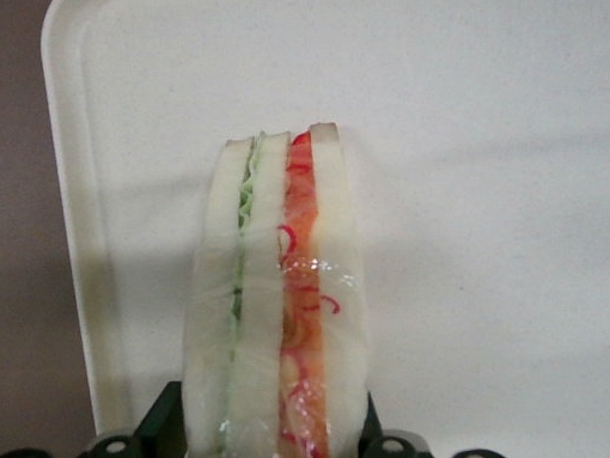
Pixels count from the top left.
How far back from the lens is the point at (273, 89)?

approximately 19.7 centimeters

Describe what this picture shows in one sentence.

A sandwich in clear plastic wrap, with green and orange-red fillings between slices of white bread, lies on a cream tray with black gripper parts at the bottom edge of the view.

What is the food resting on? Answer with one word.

Tray

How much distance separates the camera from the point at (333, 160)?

approximately 16.4 centimeters

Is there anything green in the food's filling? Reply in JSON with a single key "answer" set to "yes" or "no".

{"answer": "yes"}

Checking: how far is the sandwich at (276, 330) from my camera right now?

approximately 12.6 centimeters

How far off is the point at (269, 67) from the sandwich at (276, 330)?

approximately 11.9 centimeters

